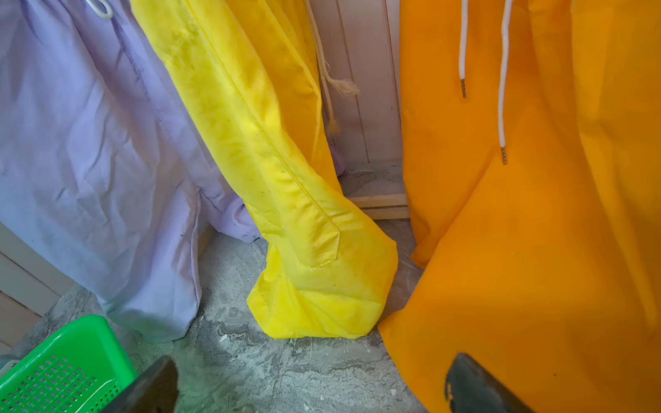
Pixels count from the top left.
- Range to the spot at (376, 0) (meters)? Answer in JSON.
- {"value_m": 0.448}
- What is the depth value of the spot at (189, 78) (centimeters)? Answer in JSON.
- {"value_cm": 18.3}
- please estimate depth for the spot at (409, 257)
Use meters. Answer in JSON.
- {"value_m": 0.415}
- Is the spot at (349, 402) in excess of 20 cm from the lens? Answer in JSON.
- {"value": true}
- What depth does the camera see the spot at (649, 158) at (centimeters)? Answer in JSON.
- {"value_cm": 16.4}
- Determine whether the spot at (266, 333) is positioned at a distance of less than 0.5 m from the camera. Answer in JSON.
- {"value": true}
